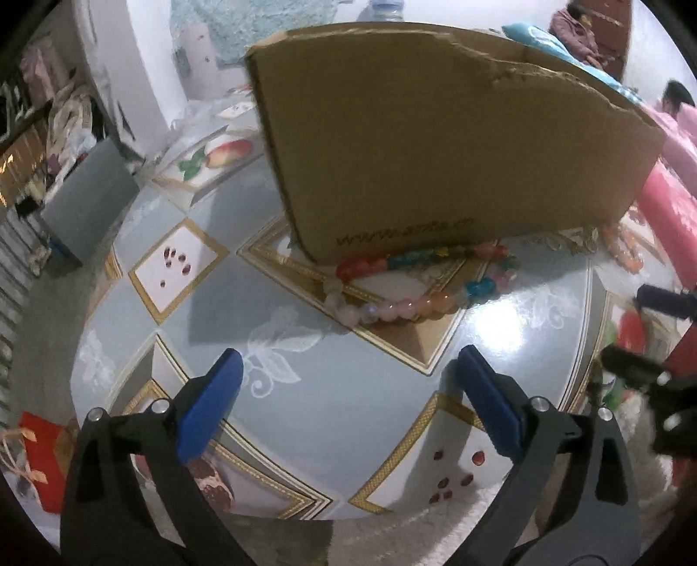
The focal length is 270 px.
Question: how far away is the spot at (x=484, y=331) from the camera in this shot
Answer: About 123mm.

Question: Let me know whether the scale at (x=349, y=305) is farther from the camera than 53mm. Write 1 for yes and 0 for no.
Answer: I don't see any scale in this image.

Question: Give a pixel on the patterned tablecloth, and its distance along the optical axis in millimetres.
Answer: (x=331, y=392), 113mm

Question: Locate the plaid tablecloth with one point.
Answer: I can't find the plaid tablecloth in this picture.

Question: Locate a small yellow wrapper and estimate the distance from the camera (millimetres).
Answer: I can't answer that: there isn't a small yellow wrapper in the photo.

